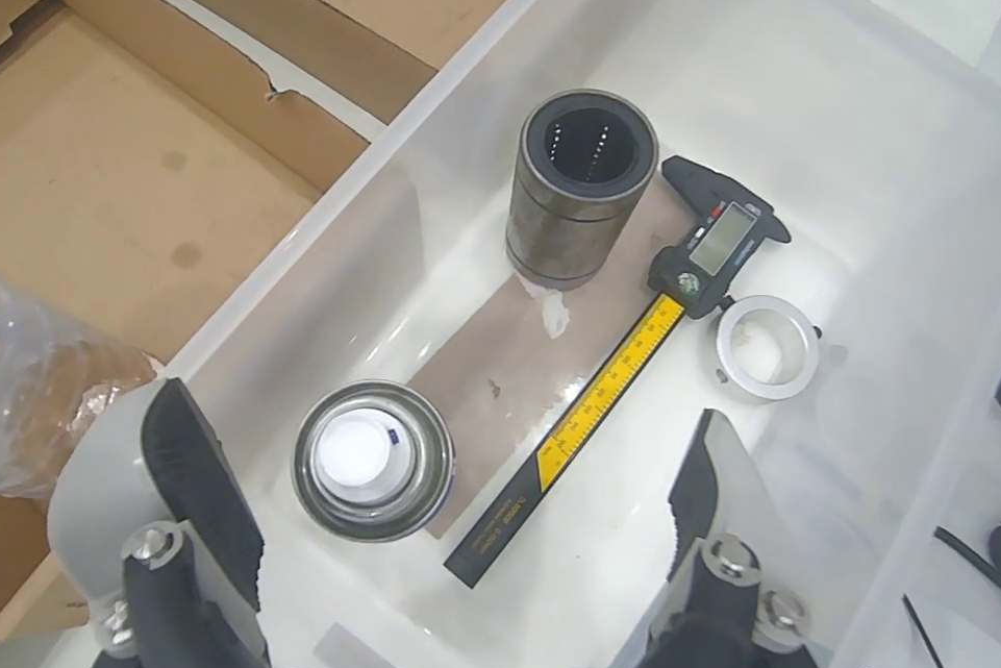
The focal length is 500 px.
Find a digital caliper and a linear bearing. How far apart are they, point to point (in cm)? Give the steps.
Digital caliper: at (624, 346), depth ≈ 22.8 cm
Linear bearing: at (578, 194), depth ≈ 17.4 cm
Difference in the image plane ≈ 6.0 cm
Depth difference = 22.8 − 17.4 = 5.4 cm
Total distance = √(difference in the image plane² + depth difference²) = √(6.0² + 5.4²) = 8.1 cm
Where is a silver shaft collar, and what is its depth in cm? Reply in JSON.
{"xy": [766, 344], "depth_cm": 23.5}
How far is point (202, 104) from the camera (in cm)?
26.7
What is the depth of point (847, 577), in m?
0.145
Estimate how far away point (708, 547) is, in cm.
8.6
